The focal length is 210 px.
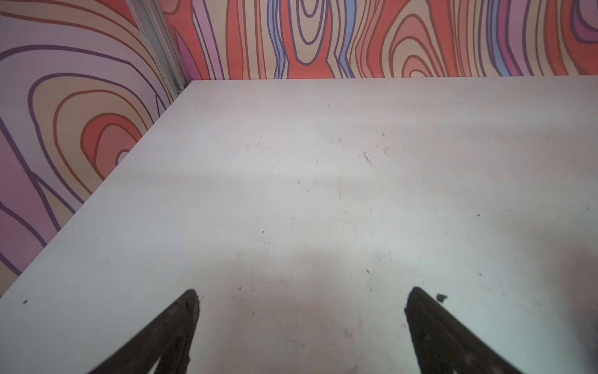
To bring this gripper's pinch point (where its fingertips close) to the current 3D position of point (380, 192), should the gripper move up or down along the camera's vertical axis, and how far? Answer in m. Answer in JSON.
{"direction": "up", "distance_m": 0.043}

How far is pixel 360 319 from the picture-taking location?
0.474 ft

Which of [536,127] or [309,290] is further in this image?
[536,127]

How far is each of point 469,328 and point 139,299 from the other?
0.772 ft

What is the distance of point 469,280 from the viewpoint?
0.157m

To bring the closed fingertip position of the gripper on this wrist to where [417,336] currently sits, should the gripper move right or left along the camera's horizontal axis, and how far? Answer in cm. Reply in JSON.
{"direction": "right", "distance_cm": 4.9}

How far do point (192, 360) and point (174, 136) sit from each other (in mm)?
257

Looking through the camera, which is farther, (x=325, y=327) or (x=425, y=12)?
(x=425, y=12)

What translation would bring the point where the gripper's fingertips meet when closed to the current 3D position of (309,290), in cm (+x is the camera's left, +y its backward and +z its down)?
(-0.7, -6.4, 2.4)

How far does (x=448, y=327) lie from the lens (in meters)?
0.070

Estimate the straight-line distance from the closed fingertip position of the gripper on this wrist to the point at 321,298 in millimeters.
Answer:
68

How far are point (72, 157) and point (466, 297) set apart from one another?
1.447 feet

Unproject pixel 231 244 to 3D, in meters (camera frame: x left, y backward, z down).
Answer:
(0.062, -0.185, 0.050)

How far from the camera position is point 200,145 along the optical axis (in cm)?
27.8

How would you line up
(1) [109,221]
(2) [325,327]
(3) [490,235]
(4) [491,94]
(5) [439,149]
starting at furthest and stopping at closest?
(4) [491,94]
(5) [439,149]
(1) [109,221]
(3) [490,235]
(2) [325,327]

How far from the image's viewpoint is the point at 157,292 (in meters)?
0.162

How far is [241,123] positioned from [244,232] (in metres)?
0.175

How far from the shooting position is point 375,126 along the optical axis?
286 millimetres

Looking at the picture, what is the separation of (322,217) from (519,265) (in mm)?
156

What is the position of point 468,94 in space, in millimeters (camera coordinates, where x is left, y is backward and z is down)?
(-268, -335, -134)

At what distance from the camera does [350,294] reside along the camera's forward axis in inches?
6.09

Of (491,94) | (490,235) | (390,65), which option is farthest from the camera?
(390,65)

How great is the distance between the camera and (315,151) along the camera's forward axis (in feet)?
0.852

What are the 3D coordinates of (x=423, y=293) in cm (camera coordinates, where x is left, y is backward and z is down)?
(-5.2, -8.8, 4.3)

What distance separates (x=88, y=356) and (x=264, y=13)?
45.2cm

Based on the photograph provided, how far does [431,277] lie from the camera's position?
0.524 ft

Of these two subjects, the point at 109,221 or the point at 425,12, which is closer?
the point at 109,221
